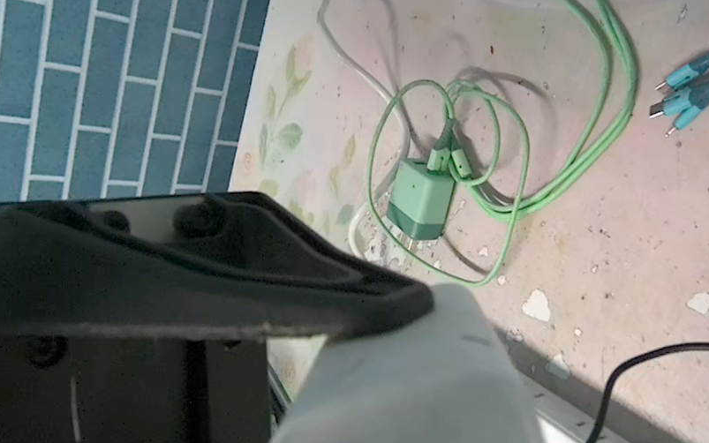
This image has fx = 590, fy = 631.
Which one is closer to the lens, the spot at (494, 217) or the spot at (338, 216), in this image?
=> spot at (494, 217)
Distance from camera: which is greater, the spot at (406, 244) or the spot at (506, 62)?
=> spot at (406, 244)
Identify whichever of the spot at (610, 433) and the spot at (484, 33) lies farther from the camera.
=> spot at (484, 33)
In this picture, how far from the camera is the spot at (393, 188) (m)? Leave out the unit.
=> 0.442
